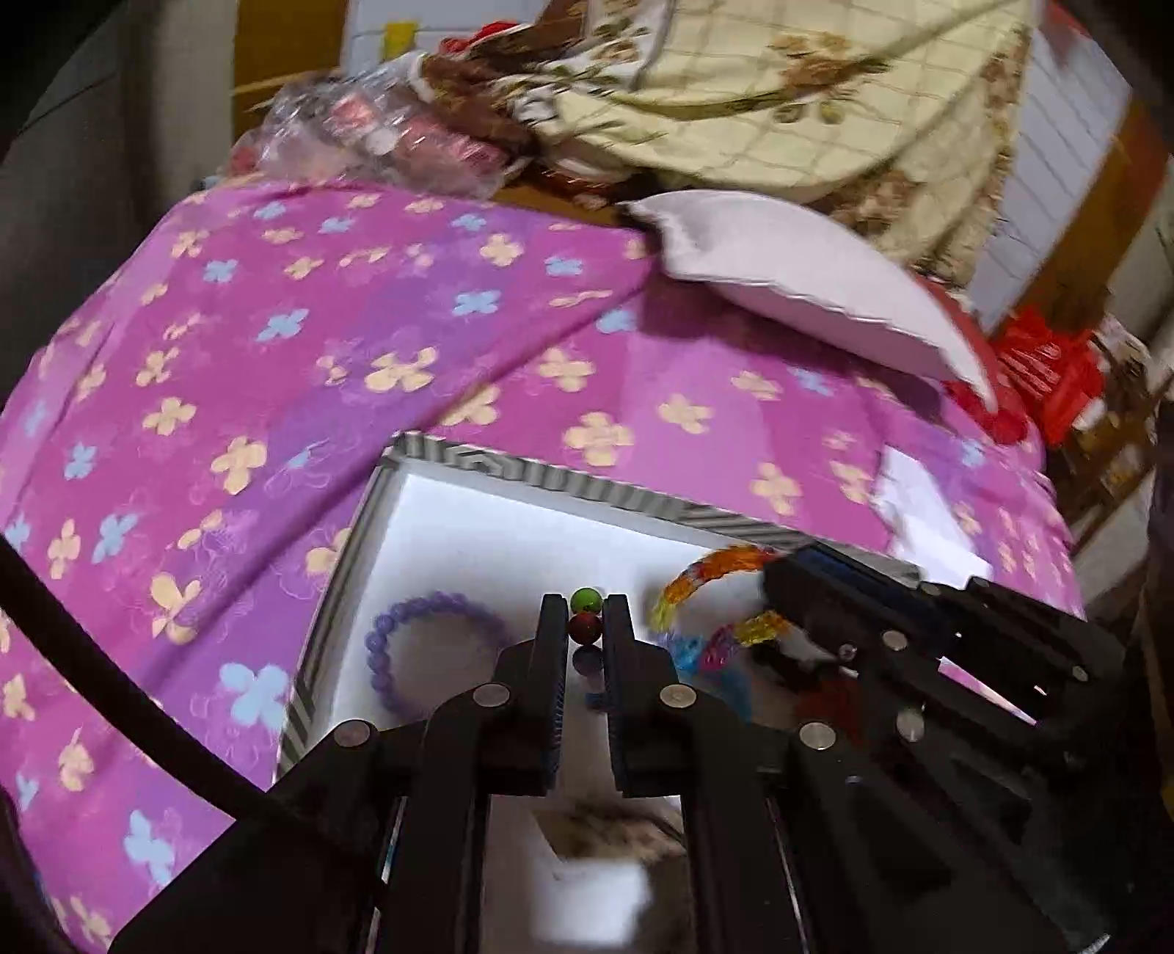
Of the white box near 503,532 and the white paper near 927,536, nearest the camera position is the white box.
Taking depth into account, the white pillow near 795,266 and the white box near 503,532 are 30 cm apart.
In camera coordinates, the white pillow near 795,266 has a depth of 30 cm.
